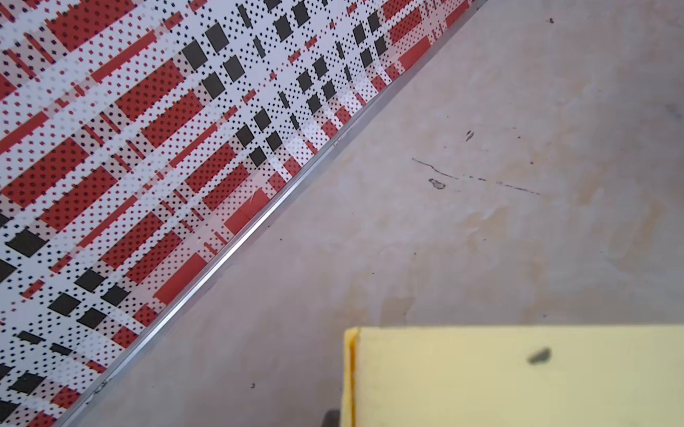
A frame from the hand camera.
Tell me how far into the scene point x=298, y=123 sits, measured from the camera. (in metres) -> 0.504
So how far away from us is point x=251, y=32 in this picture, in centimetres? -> 41.3
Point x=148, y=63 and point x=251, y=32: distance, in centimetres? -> 11.8
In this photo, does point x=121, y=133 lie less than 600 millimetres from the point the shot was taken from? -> Yep.
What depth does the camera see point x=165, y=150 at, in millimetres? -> 392
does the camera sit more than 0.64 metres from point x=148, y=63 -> Nope.
